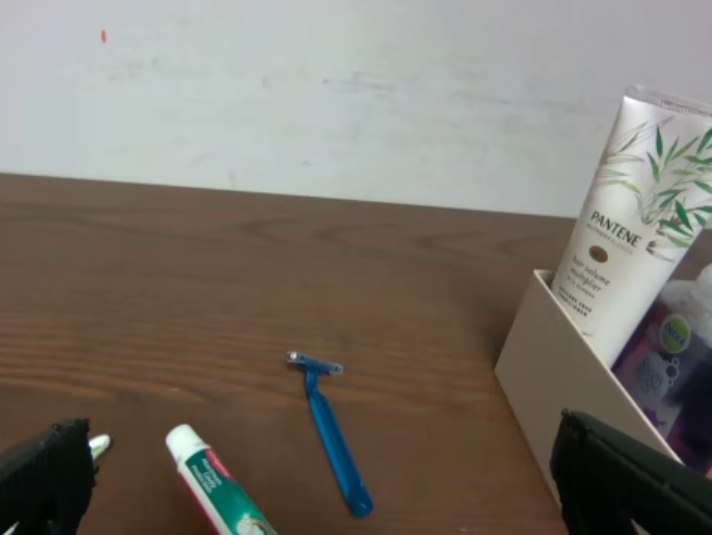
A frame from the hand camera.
Question: by how far is the tube at (682,148) above or below the gripper axis in the wrist cam image
Tell me briefly.
Answer: About 0.023m up.

Question: Left or right of the claw is the bottle at (699,365)? Tell me briefly.
Answer: Right.

Question: Would the bottle at (699,365) remain out ahead of the end effector after it moves 0.2m forward?
Answer: No.

Question: remaining end effector advance to the blue razor? Tell me briefly.
Answer: Still 0.214m.

Question: Checking: how far is the tube at (682,148) from my camera right now? Tell me briefly.
Answer: 0.233m from the camera.

